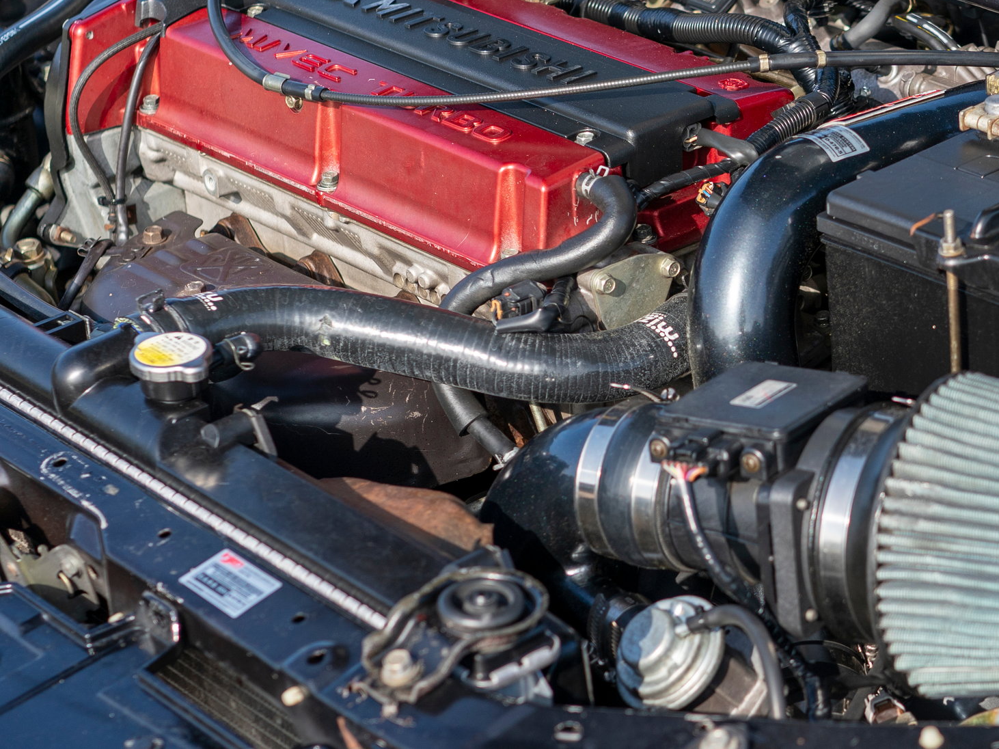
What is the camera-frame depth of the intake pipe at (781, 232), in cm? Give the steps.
Edge pixels: (979, 81), (696, 382)
True size parallel to the image plane: about 22.6 cm
Size in the image = sqrt((979 - 696)^2 + (382 - 81)^2) = 413 px
Focal length: about 3750 px
Distance from the camera = focal length * true size / size in the image = 3750 * 22.6 / 413 = 205.2 cm
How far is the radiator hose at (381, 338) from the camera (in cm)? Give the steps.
Edge pixels: (154, 328), (686, 342)
True size parallel to the image plane: about 29.5 cm
Size in the image = sqrt((686 - 154)^2 + (342 - 328)^2) = 532 px
Distance from the camera = focal length * true size / size in the image = 3750 * 29.5 / 532 = 207.9 cm
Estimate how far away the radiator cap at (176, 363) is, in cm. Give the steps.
Edge pixels: (128, 358), (212, 358)
True size parallel to the image plane: about 4.4 cm
Size in the image = 212 - 128 = 84 px
Distance from the camera = focal length * true size / size in the image = 3750 * 4.4 / 84 = 196.4 cm
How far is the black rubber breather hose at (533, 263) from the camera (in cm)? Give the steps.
Edge pixels: (466, 314), (624, 178)
True size parallel to the image plane: about 11.7 cm
Size in the image = sqrt((624 - 466)^2 + (314 - 178)^2) = 208 px
Distance from the camera = focal length * true size / size in the image = 3750 * 11.7 / 208 = 210.9 cm
